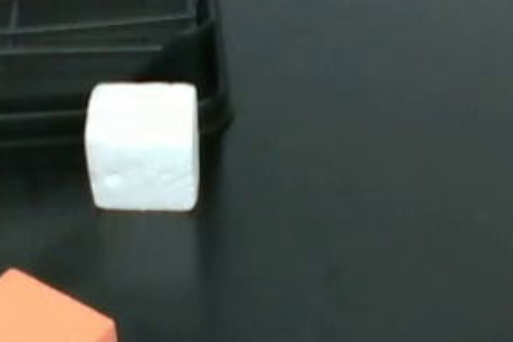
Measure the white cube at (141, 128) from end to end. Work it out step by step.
Physical size ≈ 4.4 cm
Edges: (141, 82), (141, 211)
Apparent size = 211 - 82 = 129 px
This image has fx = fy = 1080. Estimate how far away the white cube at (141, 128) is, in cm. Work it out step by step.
Distance from the camera = focal length · physical size / apparent size = 1080 · 4.4 / 129 = 36.8 cm
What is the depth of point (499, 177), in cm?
38.3
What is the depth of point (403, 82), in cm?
42.3
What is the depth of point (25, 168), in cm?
38.8
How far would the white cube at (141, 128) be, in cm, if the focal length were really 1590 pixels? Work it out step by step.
Distance from the camera = focal length · physical size / apparent size = 1590 · 4.4 / 129 = 54.2 cm
